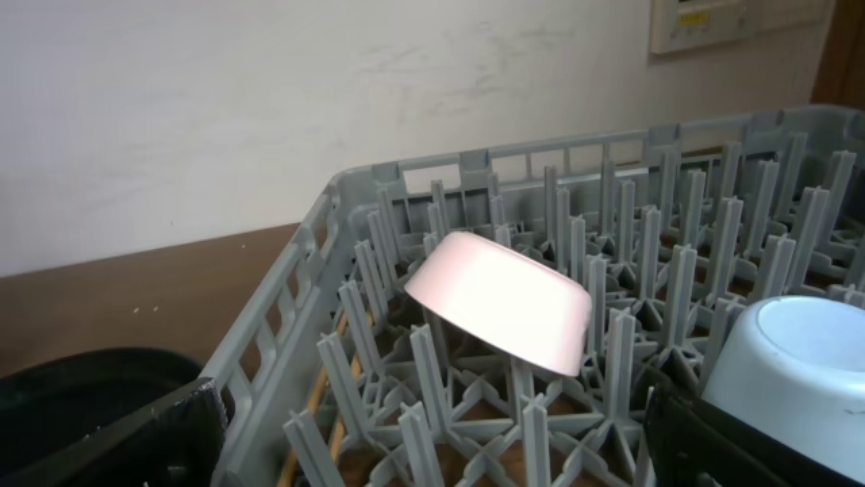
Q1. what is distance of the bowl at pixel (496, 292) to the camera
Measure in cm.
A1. 24.0 centimetres

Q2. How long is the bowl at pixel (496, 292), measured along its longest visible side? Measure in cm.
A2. 10.3 centimetres

